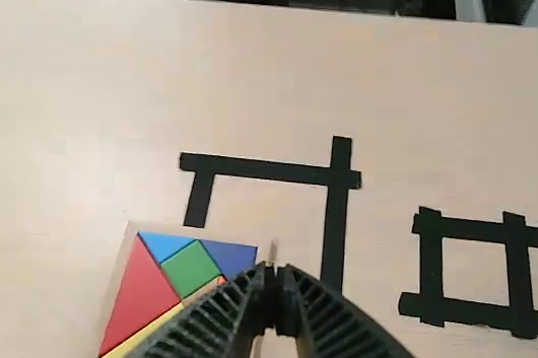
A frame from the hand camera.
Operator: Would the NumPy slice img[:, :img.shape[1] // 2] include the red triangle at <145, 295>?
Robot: yes
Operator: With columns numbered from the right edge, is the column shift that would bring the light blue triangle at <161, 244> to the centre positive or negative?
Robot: negative
